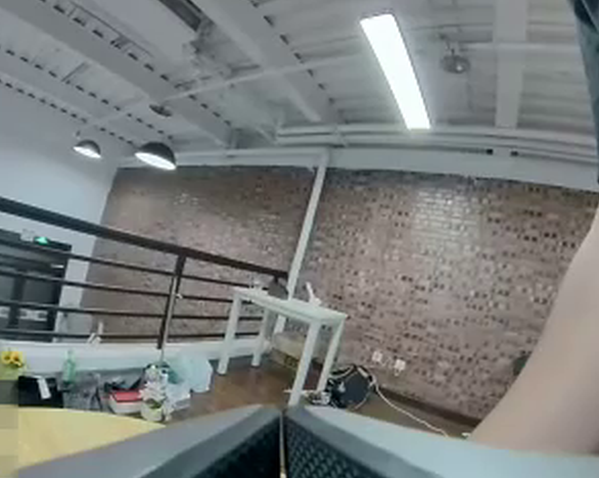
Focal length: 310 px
Could you estimate how much farther the point at <381, 170> is from the camera than the point at <119, 368>? Use m. Tell me briefly. Looks like 2.64m.
Relative to the camera, is the point at <344, 276> farther off than the point at <540, 90>? Answer yes or no. yes
Say the depth of the point at <338, 401>. Use m. Tell me briefly. About 3.46m from the camera.
distance camera the point at <303, 15>
Use m. Answer in a sentence. I'd estimate 3.03m.
Could you tell me how far apart the point at <540, 90> and the point at <344, 276> really are? Use m. Answer in a sentence. The distance is about 3.69m.
In this picture, how far from the camera is the point at <101, 29>? Use m. Answer in a sentence. The camera is 3.24m from the point at <101, 29>.
